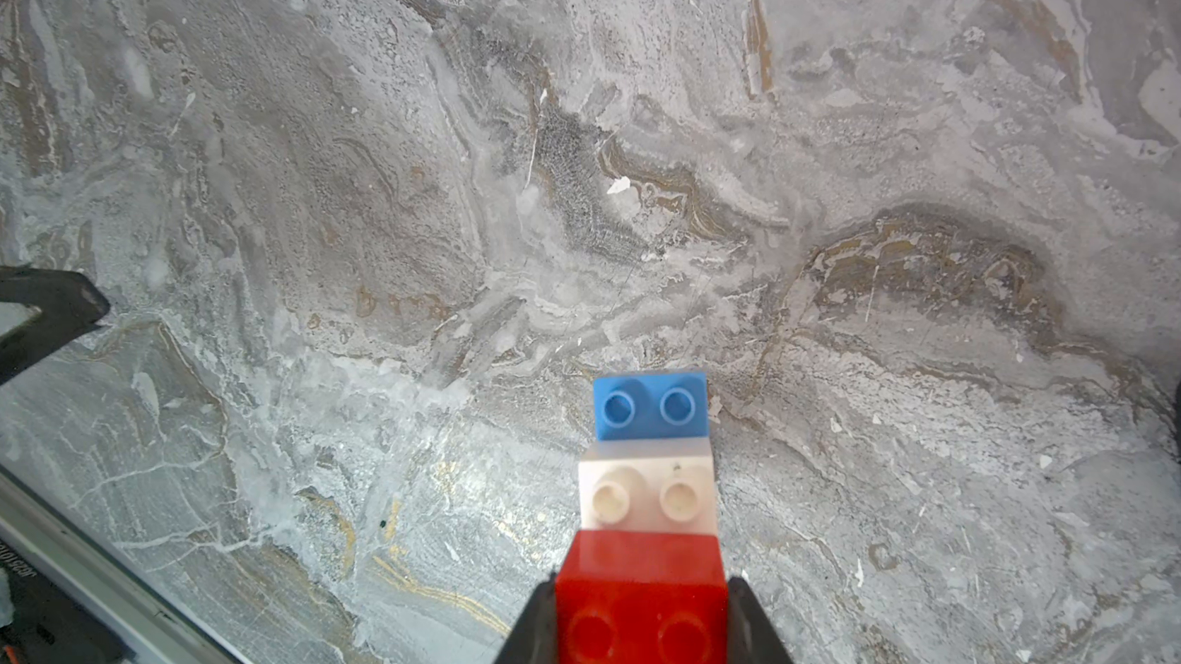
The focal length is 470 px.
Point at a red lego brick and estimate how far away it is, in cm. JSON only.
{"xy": [640, 587], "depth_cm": 8.1}
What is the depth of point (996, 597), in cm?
22.8
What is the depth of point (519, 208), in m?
0.257
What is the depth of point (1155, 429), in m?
0.220
